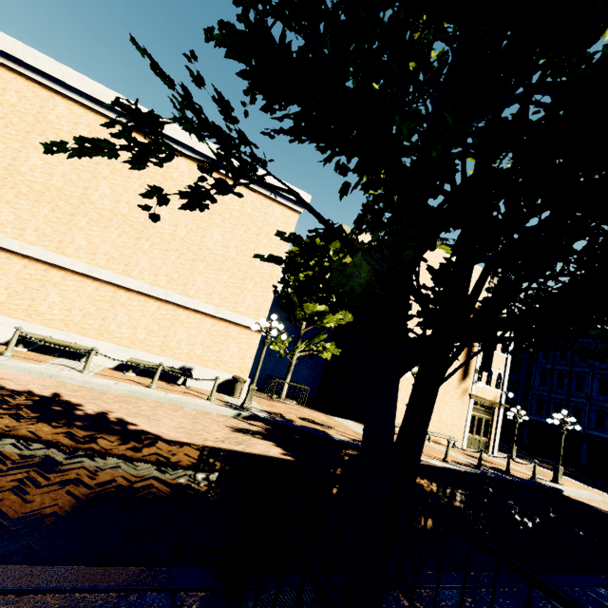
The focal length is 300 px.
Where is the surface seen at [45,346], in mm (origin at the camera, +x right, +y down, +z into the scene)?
(-9347, 1526, 10977)

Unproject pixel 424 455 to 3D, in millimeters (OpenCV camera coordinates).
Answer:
(4969, 6266, 12570)

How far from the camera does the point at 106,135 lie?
12328 millimetres

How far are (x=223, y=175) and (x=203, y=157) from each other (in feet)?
3.60

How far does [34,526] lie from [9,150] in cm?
1377

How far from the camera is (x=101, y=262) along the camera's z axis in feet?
39.2

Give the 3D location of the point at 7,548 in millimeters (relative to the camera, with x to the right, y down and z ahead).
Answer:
(-2613, 2153, 2676)

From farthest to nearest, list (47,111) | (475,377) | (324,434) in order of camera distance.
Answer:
(475,377) > (47,111) > (324,434)

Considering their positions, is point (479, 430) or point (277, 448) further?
point (479, 430)

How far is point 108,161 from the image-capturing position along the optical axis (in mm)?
12289

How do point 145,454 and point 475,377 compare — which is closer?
point 145,454

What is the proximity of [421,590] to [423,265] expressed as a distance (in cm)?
1740

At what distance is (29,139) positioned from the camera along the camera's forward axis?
11.3m

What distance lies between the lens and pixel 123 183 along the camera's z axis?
40.8 feet

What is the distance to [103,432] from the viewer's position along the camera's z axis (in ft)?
18.8

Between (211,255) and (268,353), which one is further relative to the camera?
(268,353)

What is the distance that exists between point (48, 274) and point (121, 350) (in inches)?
148

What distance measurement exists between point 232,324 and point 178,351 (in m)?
2.53

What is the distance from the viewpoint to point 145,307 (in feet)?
40.9

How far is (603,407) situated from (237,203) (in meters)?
36.3

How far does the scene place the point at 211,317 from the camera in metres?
13.5

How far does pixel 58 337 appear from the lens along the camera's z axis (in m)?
11.2

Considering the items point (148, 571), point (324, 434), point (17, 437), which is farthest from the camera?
point (324, 434)
